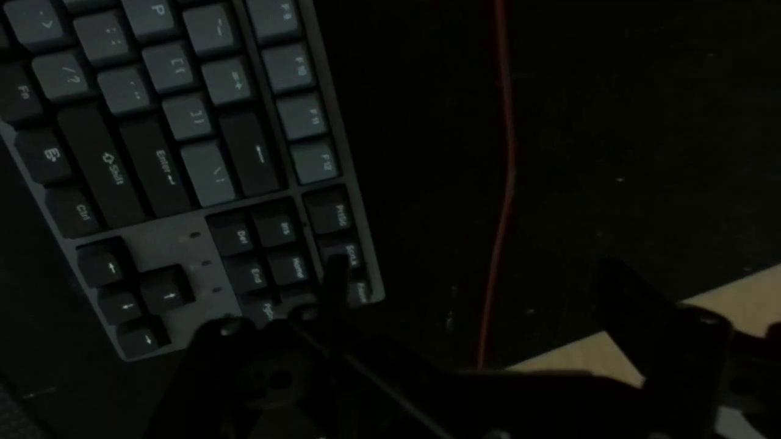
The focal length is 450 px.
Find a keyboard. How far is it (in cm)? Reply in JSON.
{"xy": [174, 116], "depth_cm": 16.4}
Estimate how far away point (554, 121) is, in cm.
23.2
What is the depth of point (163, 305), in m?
0.194
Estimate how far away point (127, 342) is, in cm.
19.9
